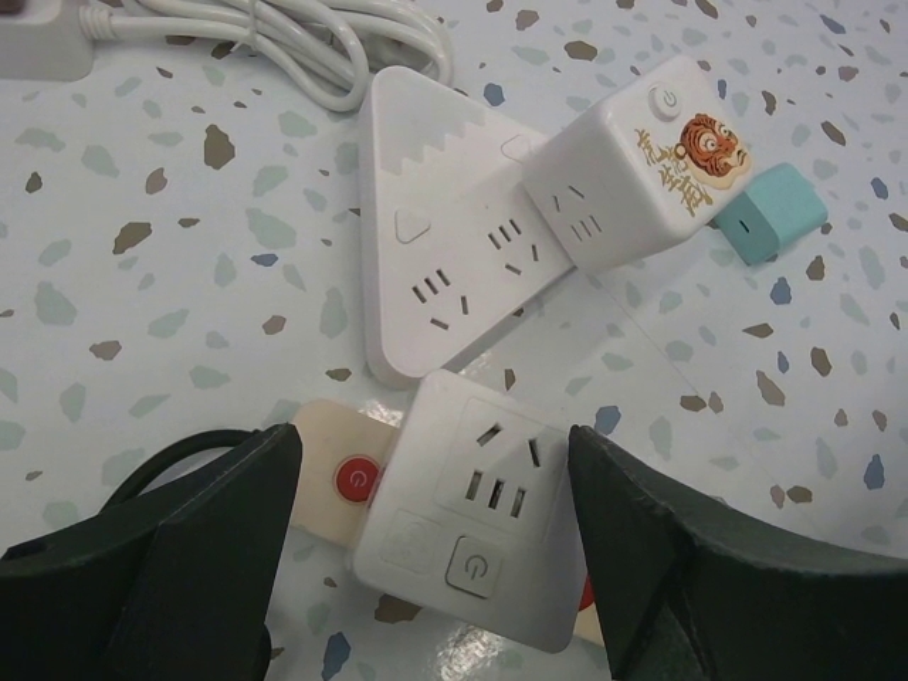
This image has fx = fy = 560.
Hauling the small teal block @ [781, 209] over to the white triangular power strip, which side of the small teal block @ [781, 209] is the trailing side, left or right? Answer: right
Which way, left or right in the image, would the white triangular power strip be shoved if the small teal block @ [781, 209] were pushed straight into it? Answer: left
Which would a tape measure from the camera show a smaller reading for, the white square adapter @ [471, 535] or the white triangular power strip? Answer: the white square adapter
